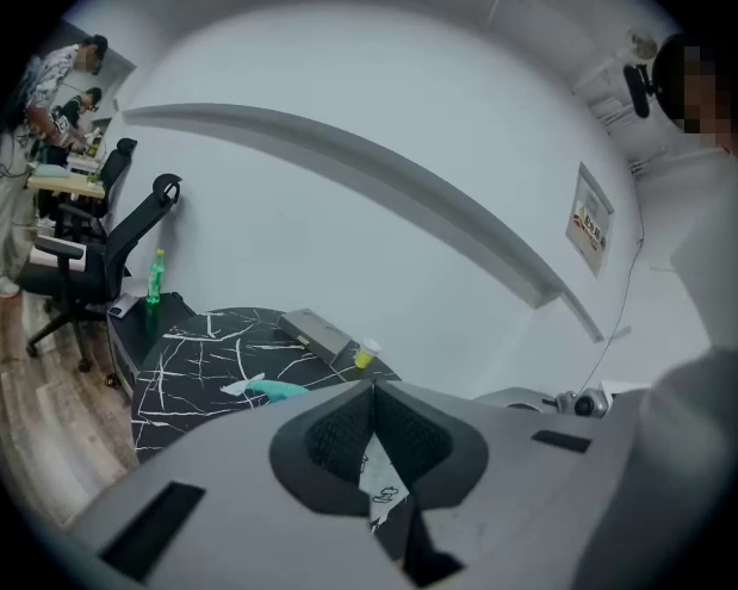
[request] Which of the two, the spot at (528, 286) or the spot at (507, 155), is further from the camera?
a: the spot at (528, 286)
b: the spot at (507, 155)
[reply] a
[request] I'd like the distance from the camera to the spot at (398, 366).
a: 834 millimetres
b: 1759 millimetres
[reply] a
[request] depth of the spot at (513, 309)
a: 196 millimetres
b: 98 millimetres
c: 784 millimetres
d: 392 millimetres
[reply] c
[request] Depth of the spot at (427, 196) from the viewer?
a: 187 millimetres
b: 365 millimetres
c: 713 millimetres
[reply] c
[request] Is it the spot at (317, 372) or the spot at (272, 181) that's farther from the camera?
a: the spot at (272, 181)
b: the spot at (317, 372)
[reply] a
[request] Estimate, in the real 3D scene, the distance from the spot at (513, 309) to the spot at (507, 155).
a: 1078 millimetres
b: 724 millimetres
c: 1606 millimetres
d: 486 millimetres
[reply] b
